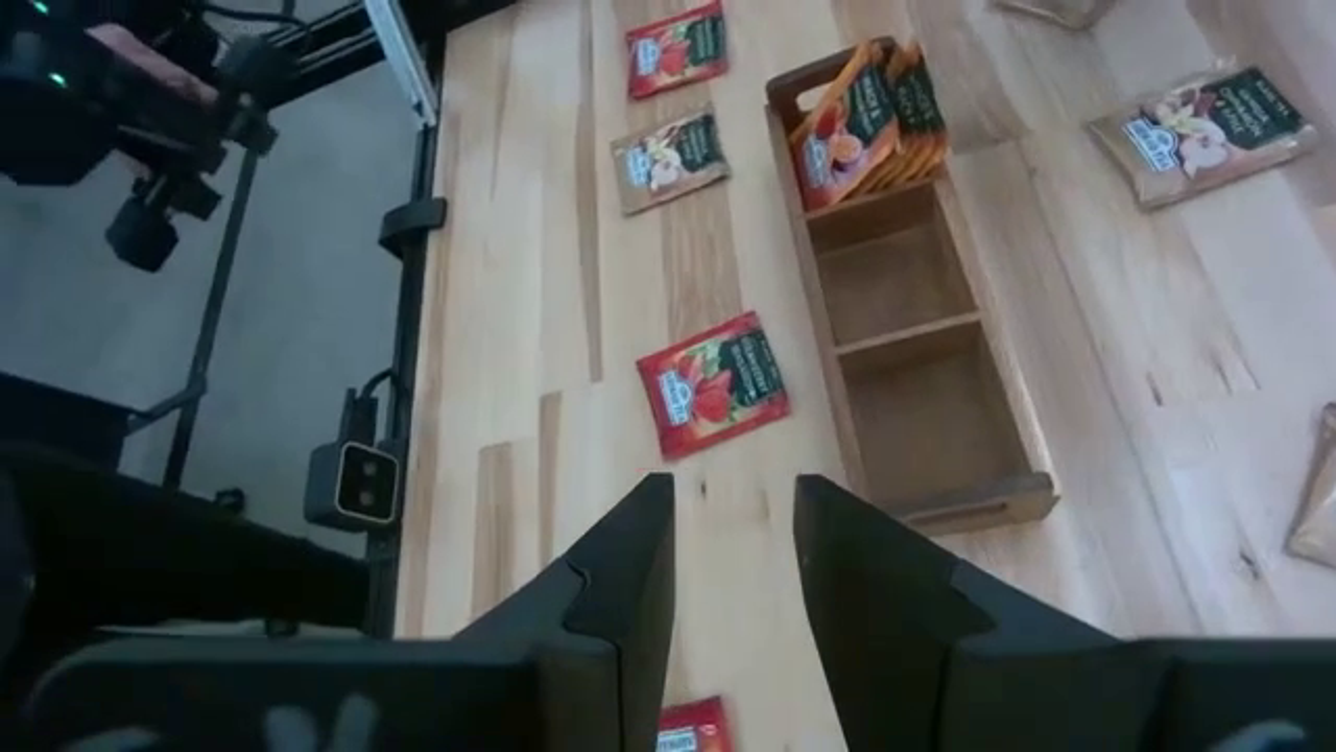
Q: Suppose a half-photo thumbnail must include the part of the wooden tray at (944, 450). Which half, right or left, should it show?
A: Right.
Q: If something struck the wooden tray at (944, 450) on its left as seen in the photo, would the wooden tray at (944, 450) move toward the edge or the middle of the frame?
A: The edge.
